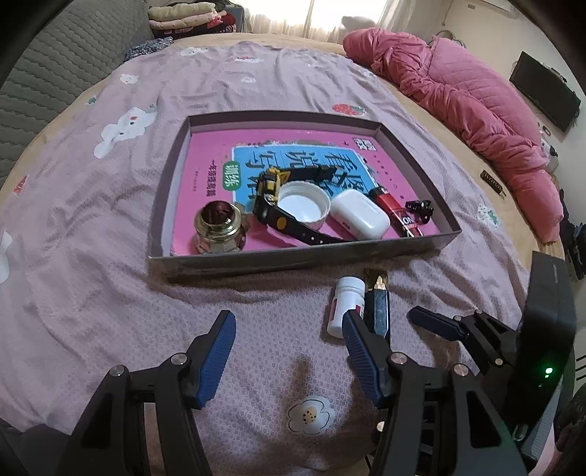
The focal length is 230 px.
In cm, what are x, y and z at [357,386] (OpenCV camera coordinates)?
(5.1, 10.0, 14.6)

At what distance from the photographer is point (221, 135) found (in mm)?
264

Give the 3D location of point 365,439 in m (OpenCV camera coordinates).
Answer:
(0.060, 0.146, 0.128)

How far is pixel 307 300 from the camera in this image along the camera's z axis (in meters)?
0.181

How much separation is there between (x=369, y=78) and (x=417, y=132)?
1.011ft

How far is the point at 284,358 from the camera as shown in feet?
0.502

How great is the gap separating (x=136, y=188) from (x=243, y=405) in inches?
9.36

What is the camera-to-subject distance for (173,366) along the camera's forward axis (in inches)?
2.74

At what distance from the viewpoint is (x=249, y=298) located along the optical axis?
173 millimetres

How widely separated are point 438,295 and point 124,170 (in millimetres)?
397

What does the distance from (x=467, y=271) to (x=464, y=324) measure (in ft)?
0.357

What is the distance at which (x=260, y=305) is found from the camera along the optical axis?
17.2 centimetres

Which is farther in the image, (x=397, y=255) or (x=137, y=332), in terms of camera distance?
(x=397, y=255)

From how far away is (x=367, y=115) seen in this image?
378 millimetres

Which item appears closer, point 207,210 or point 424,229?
point 207,210

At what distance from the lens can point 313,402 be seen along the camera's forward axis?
0.137m

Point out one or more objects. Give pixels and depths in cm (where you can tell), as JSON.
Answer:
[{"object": "bar", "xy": [377, 304], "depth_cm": 17.5}, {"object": "white earbud case", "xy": [359, 214], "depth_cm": 19.5}, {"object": "red lighter", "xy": [392, 209], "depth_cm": 22.1}, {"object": "white cap", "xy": [302, 203], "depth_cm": 20.9}, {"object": "bottle", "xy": [344, 306]}, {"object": "gold-rimmed jar", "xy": [220, 229], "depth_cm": 15.5}]

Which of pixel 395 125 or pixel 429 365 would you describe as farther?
pixel 395 125
